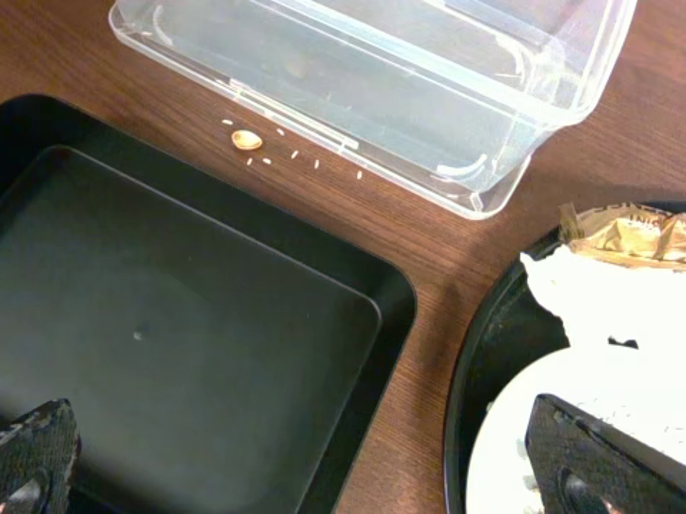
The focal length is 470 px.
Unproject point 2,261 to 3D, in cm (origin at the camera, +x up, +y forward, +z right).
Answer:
(-0.3, 26.3, -20.6)

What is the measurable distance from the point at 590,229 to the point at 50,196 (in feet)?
1.082

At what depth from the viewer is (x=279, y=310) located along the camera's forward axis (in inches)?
11.03

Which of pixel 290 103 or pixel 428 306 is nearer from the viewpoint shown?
pixel 428 306

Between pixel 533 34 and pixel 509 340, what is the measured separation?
10.08 inches

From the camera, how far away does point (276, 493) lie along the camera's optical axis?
0.804 feet

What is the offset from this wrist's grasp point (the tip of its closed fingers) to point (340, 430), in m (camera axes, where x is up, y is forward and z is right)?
(-0.062, 0.161, 0.007)

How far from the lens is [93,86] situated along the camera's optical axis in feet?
1.044

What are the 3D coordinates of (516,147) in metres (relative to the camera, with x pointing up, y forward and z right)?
(0.063, 0.274, 0.099)

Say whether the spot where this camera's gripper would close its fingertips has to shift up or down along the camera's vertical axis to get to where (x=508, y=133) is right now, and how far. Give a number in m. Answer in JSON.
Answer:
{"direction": "up", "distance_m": 0.102}

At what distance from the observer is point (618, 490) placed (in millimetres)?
73

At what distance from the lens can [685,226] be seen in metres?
0.280

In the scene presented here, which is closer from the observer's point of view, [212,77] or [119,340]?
[119,340]

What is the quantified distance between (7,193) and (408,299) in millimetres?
257

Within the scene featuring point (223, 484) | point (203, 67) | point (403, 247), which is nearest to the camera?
point (223, 484)

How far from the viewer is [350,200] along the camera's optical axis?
31.8 centimetres

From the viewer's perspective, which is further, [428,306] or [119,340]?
[428,306]

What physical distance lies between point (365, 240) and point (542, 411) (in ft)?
0.723

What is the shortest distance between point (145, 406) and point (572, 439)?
0.229 meters

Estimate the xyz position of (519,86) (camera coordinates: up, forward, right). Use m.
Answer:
(0.134, 0.375, 0.138)

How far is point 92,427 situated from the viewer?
24.0 cm

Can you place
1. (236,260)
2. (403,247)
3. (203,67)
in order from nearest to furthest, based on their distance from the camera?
(236,260) → (403,247) → (203,67)

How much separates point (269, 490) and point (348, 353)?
0.283 ft

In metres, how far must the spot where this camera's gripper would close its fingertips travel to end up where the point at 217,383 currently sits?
0.181

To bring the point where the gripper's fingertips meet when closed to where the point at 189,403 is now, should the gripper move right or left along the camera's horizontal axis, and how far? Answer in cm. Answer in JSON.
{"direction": "left", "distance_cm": 7.8}

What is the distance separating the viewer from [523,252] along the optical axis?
0.972ft

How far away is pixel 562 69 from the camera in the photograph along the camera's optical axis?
0.321 m
